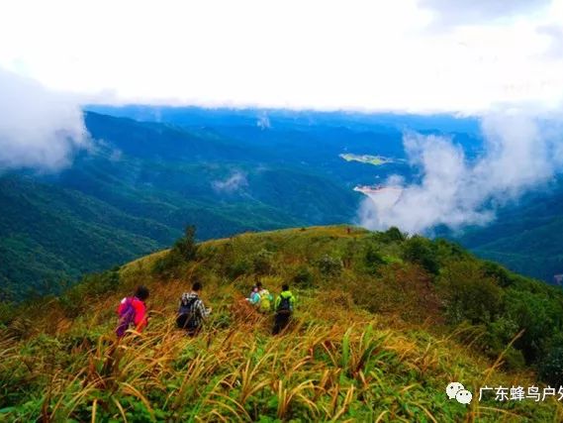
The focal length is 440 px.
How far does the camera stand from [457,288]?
865 inches

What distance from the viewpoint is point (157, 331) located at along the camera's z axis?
681cm

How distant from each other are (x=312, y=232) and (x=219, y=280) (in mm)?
57957

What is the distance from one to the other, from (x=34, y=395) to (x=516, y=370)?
39.7 feet

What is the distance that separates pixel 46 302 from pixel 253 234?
5247cm

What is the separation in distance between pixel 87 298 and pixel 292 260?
1113 centimetres

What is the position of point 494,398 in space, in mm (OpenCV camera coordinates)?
(3331, 2935, 6923)

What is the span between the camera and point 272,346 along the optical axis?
6056 millimetres

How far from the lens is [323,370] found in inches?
226

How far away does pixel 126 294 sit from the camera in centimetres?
1494

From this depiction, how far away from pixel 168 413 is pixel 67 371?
169 centimetres

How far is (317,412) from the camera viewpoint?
15.5 feet

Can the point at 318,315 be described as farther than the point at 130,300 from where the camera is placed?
Yes

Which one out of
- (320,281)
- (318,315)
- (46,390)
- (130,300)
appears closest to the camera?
(46,390)

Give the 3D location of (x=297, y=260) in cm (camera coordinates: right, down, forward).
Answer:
(81, 251, 2259)

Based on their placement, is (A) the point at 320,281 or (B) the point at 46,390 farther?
(A) the point at 320,281

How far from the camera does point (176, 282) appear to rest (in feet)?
43.6

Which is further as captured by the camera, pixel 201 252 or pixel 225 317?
pixel 201 252

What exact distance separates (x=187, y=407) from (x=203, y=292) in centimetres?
912

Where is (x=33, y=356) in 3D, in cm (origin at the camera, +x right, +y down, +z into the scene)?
(-327, 191, 575)

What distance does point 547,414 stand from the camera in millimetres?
6853

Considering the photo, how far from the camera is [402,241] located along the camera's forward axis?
47634 millimetres

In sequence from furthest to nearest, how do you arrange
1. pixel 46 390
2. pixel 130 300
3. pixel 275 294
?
pixel 275 294 → pixel 130 300 → pixel 46 390
